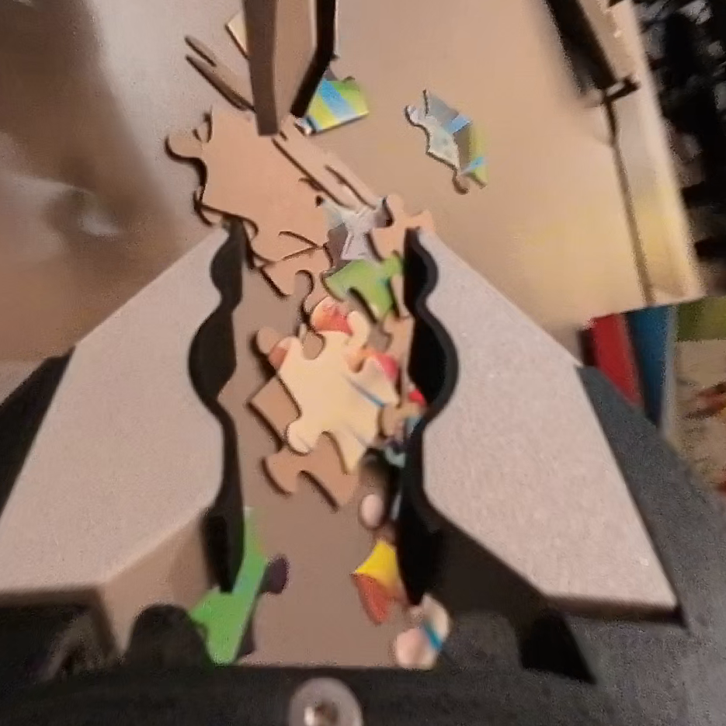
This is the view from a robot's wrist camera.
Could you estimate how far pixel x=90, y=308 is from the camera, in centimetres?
18.8 cm

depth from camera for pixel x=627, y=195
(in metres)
0.588 m

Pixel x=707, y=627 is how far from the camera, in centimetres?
6.6 cm

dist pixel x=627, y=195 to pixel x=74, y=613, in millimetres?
621 mm

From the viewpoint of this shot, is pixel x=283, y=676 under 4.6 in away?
yes

